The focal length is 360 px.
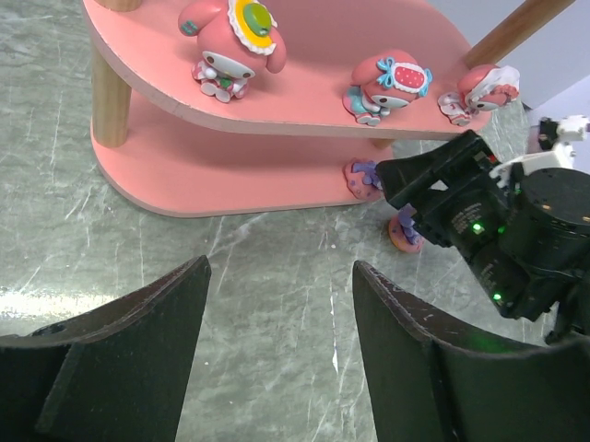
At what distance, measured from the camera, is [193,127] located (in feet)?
1.33

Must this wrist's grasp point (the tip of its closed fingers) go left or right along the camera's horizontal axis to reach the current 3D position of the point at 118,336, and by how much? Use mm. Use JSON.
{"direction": "left", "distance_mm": 31}

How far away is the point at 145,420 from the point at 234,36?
0.17 m

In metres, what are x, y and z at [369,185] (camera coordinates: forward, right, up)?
(0.457, 0.096, 0.048)

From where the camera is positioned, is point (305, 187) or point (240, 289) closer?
point (240, 289)

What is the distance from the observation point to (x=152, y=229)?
37.4 cm

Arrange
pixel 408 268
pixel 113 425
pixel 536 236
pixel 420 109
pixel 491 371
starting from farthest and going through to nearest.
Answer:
pixel 408 268 > pixel 420 109 > pixel 536 236 > pixel 113 425 > pixel 491 371

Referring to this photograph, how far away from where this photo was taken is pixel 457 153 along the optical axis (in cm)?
32.3

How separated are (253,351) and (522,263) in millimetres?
261

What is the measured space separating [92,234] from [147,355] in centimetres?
30.3

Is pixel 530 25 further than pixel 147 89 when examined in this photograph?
Yes

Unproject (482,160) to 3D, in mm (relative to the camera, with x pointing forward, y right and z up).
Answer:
(319, 168, 56)

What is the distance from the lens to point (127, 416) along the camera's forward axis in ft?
0.26

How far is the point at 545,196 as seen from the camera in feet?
0.77

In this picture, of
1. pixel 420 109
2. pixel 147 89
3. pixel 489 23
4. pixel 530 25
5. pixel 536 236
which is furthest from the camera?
pixel 489 23

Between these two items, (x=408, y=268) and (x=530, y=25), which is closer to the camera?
(x=530, y=25)

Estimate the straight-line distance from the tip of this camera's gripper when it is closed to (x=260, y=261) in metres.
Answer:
0.27

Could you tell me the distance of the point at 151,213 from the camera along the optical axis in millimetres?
379

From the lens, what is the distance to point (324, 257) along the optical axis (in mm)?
458

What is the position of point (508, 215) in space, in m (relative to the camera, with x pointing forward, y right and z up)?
(0.260, 0.156, 0.006)

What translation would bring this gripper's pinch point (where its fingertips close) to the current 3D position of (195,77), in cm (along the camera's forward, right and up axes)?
(7.1, -5.4, 10.7)

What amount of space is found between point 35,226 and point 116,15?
215 millimetres

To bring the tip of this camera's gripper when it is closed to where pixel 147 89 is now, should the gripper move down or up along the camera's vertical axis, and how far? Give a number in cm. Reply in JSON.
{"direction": "up", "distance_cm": 9.8}

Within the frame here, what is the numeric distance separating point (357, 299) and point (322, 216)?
1.124ft

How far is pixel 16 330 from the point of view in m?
0.30

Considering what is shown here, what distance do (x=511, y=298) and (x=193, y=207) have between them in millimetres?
299

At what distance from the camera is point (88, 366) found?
0.06 meters
